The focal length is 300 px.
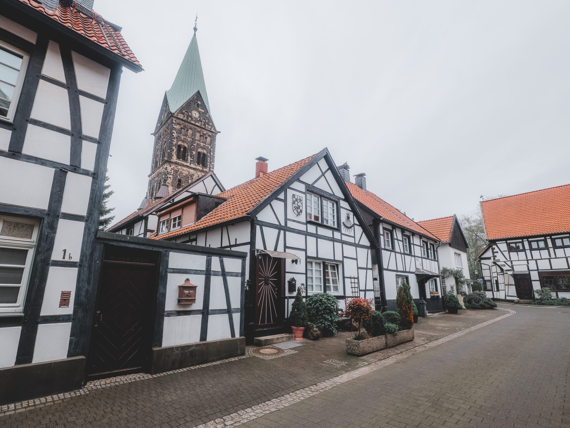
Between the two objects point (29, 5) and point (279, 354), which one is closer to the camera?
point (29, 5)

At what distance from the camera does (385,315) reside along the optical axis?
366 inches

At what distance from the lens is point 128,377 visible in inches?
219

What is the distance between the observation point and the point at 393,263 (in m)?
17.0

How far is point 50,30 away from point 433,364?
10631mm

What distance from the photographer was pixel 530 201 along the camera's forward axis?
30.4 m

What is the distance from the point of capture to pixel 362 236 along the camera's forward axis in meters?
15.1

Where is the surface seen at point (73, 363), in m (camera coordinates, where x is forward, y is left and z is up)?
(4.86, 3.54, -2.51)

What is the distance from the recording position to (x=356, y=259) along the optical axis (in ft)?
46.7

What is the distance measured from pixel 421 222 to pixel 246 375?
2727 cm

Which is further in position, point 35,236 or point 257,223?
point 257,223

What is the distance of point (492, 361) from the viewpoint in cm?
711

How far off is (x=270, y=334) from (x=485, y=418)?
6346 millimetres

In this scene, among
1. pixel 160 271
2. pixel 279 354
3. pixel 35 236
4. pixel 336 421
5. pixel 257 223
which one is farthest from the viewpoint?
pixel 257 223

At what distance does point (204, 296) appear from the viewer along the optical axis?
7.13 m

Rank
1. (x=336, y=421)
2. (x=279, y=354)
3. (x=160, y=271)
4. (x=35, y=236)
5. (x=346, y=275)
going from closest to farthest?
(x=336, y=421)
(x=35, y=236)
(x=160, y=271)
(x=279, y=354)
(x=346, y=275)

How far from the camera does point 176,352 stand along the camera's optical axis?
247 inches

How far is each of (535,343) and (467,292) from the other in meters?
18.7

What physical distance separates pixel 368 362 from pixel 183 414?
4.66m

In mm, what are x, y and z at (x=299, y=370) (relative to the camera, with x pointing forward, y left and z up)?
(6367, -316, -3419)

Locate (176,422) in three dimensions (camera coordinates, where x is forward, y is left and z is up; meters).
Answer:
(3.90, 1.46, -2.79)

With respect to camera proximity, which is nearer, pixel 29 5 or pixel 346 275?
pixel 29 5

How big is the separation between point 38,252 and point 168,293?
98.1 inches
